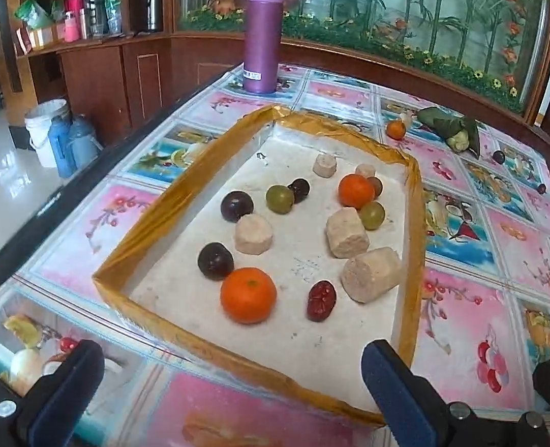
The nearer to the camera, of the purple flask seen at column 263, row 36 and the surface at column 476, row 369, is the surface at column 476, row 369.
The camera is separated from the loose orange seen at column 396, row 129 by 45 centimetres.
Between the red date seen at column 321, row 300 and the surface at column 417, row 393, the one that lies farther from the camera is the red date seen at column 321, row 300.
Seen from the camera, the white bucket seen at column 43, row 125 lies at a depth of 134 centimetres.
